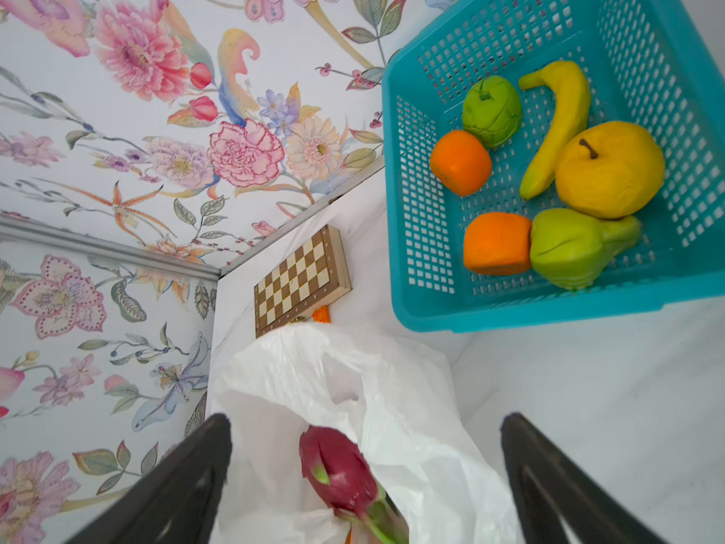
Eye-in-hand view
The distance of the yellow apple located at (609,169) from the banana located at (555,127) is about 9 centimetres.
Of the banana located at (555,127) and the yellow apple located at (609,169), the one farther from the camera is the banana.
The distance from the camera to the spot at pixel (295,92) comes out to 45 centimetres.
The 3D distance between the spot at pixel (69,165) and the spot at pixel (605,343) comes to 81 centimetres.
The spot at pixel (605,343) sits 28 centimetres from the camera.
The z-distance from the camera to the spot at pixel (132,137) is 49 centimetres.
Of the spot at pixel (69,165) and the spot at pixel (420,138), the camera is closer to the spot at pixel (420,138).
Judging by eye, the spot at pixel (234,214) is 69 centimetres from the camera.
